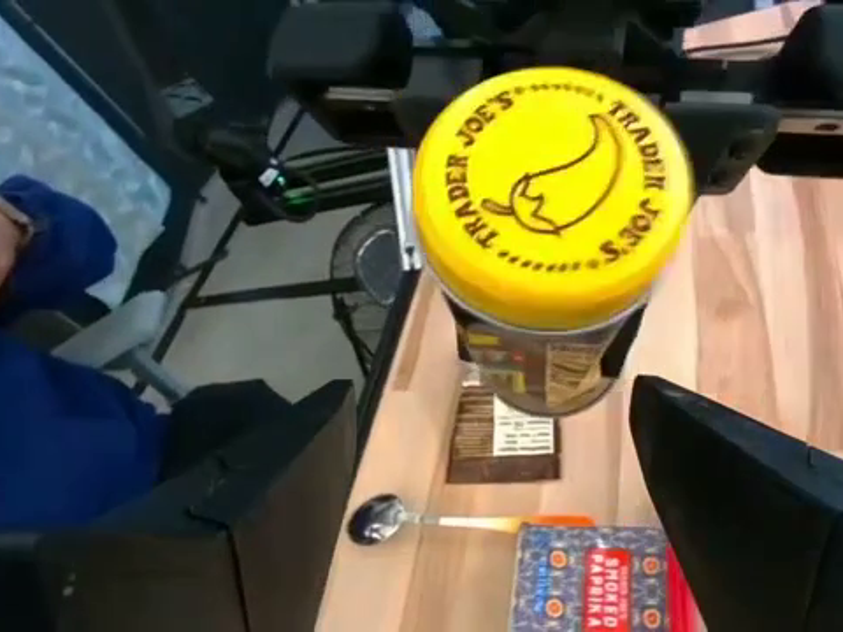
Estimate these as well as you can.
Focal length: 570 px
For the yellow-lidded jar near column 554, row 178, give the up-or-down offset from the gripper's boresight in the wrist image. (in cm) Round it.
up 4

